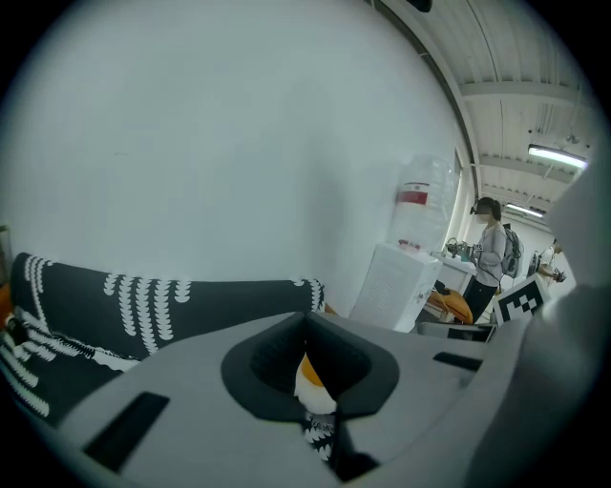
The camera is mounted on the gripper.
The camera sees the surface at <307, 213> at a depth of 51.2 centimeters.
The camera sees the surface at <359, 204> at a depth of 60.9 centimeters.
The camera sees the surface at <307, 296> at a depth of 53.1 centimeters.
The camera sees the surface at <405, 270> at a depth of 58.4 centimeters.
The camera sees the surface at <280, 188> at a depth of 44.5 centimeters.
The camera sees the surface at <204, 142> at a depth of 31.1 centimeters.
